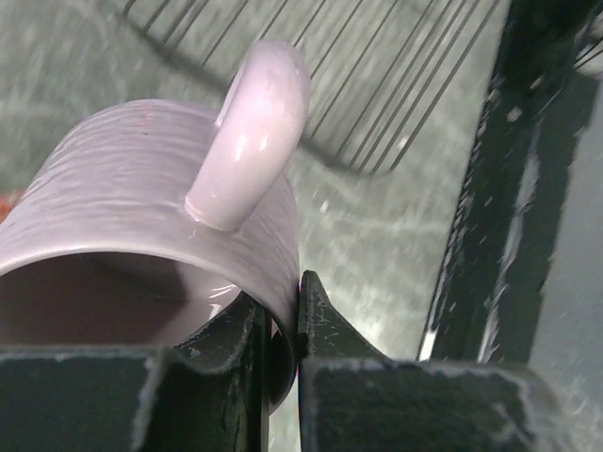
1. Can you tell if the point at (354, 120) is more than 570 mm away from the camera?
no
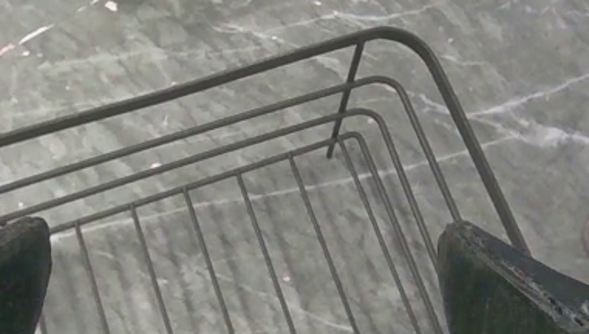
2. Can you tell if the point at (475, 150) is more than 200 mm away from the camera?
yes
